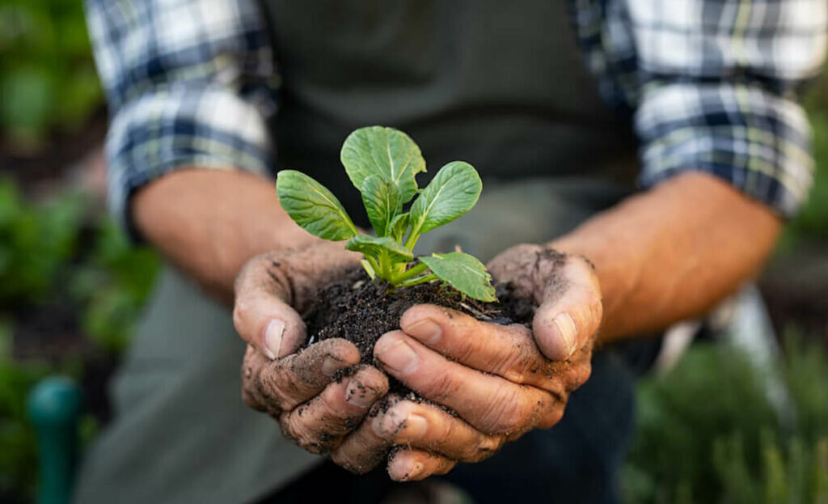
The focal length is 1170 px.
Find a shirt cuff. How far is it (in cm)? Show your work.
Pixel: (728, 139)
Edge pixels: (636, 112), (813, 164)
Size in pixels = √((813 - 636)² + (164 - 112)²) = 184 px
Physical size ≈ 13.3 cm
Depth = focal length · physical size / size in pixels = 1170 · 13.3 / 184 = 84.6 cm
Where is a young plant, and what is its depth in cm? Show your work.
Pixel: (386, 212)
Edge pixels: (281, 171), (490, 277)
Size in pixels = √((490 - 281)² + (277 - 171)²) = 234 px
Physical size ≈ 12.0 cm
Depth = focal length · physical size / size in pixels = 1170 · 12.0 / 234 = 60.0 cm
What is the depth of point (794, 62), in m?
0.857
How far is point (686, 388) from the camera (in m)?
0.995
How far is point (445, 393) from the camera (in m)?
0.574
